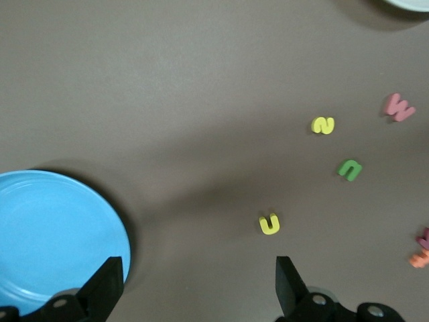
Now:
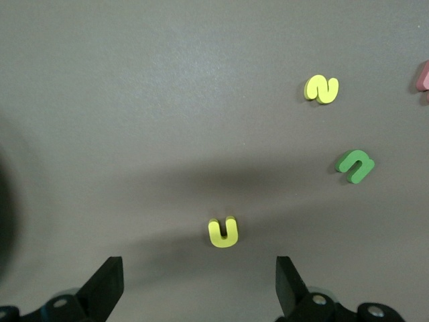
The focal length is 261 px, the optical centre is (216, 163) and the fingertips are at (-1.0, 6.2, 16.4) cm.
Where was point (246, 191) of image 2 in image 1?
[281, 196]
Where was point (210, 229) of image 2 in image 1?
[261, 224]
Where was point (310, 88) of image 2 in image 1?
[316, 126]
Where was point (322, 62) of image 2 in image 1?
[321, 106]
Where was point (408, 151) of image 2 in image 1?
[383, 155]
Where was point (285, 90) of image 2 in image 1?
[298, 127]
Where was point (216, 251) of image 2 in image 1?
[265, 237]
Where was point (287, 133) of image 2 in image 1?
[303, 155]
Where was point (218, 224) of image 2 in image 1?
[265, 220]
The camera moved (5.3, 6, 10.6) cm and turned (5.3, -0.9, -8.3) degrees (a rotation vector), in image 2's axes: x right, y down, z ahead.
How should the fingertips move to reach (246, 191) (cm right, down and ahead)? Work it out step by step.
In image 1: (281, 196)
Lens distortion: small
With the camera's turn undone = (281, 196) rotated by (-5.3, 0.9, 8.3) degrees = (279, 231)
Parallax in y = 231 − 191 = 40 px
Pixels from centre = 231 − 163 = 68 px
Depth = (focal length × move down − pixels from centre × move ahead) ÷ parallax = (261 × 6 − 68 × 10.6) ÷ 40 = (1566 − 720.8) ÷ 40 = 845.2 ÷ 40 = 21.1 cm
Right of the camera = (x − centre x) × depth ÷ focal length = (246 − 216) × 21.1 ÷ 261 = 2.4 cm
Down from the camera = (y − centre y) × depth ÷ focal length = (191 − 163) × 21.1 ÷ 261 = 2.3 cm
From the fingertips = (right, down, depth) − fingertips = (2.4, 2.3, 21.1) − (-1.0, 6.2, 16.4) = (3.4, -3.9, 4.7) cm
Would closing now pinch that exact spot? no
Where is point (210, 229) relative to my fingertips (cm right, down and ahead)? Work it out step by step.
In image 1: (261, 224)
Lens distortion: small
With the camera's turn undone = (261, 224) rotated by (-5.3, 0.9, 8.3) degrees = (255, 257)
Parallax in x = 255 − 210 = 45 px
Pixels from centre = 255 − 216 = 39 px
Depth = (focal length × move right − pixels from centre × move ahead) ÷ parallax = (261 × 5.3 − 39 × 10.6) ÷ 45 = (1383.3 − 413.4) ÷ 45 = 969.9 ÷ 45 = 21.6 cm
Right of the camera = (x − centre x) × depth ÷ focal length = (210 − 216) × 21.6 ÷ 261 = -0.5 cm
Down from the camera = (y − centre y) × depth ÷ focal length = (229 − 163) × 21.6 ÷ 261 = 5.5 cm
From the fingertips = (right, down, depth) − fingertips = (-0.5, 5.5, 21.6) − (-1.0, 6.2, 16.4) = (0.5, -0.7, 5.2) cm
Would closing now pinch that exact spot? no
